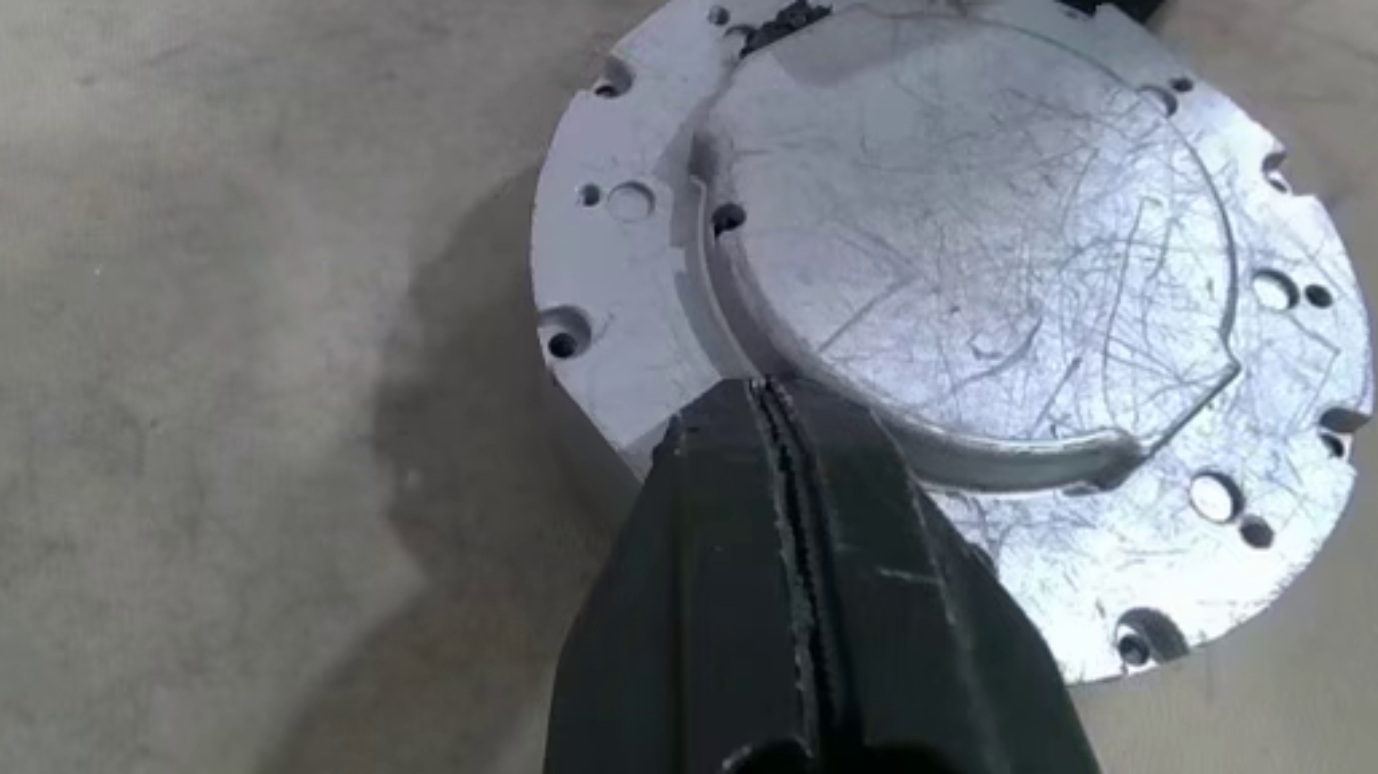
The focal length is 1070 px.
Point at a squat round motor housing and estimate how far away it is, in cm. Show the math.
Pixel: (909, 184)
Endpoints: (551, 145), (1352, 434)
Span in pixels = √((1352 - 551)² + (434 - 145)²) = 852 px
Real span ≈ 9.2 cm
Distance from the camera = focal length · real span / span in pixels = 1070 · 9.2 / 852 = 11.6 cm
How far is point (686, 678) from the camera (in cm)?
6.1
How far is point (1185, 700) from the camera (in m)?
0.131
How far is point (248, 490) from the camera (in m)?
0.130
